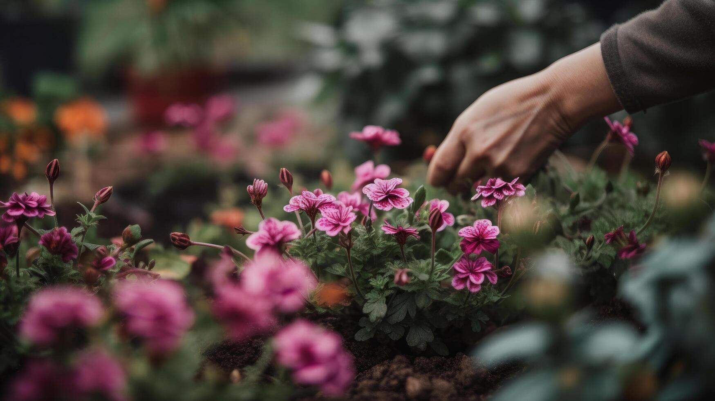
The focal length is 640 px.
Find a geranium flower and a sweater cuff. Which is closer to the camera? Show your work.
Geranium flower: pixel (59, 314), depth ≈ 40.6 cm
Sweater cuff: pixel (618, 71), depth ≈ 63.3 cm
Compare the depths: 40.6 < 63.3
Closer to the camera: geranium flower
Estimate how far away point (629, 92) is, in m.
0.64
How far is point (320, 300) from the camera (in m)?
0.58
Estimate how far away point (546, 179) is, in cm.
72.6
